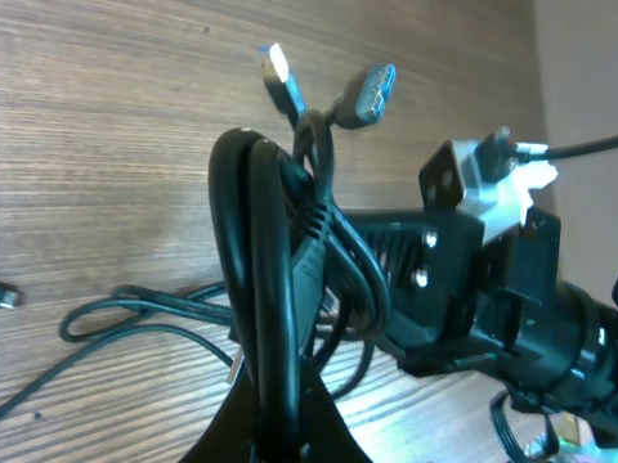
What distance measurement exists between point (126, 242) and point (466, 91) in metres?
0.507

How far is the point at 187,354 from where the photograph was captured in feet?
1.066

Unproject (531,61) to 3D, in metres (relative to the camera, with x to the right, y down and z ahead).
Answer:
(0.377, -0.291, 0.732)

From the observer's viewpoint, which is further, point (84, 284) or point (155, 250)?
point (155, 250)

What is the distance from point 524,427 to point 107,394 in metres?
0.595

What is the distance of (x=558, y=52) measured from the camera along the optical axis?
72.7 centimetres

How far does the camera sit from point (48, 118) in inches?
10.83

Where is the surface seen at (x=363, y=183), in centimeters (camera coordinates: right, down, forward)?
(5.9, -5.3, 46.1)

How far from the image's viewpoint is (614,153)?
67.5cm

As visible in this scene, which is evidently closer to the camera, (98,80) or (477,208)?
(477,208)

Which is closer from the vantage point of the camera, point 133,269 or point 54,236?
point 54,236

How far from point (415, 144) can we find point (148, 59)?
1.066 ft

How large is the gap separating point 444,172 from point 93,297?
0.247 meters

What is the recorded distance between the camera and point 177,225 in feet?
1.072

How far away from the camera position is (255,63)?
38.5 cm

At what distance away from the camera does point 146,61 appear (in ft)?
1.051

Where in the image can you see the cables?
[255, 245]

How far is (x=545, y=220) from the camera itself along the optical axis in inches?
7.13
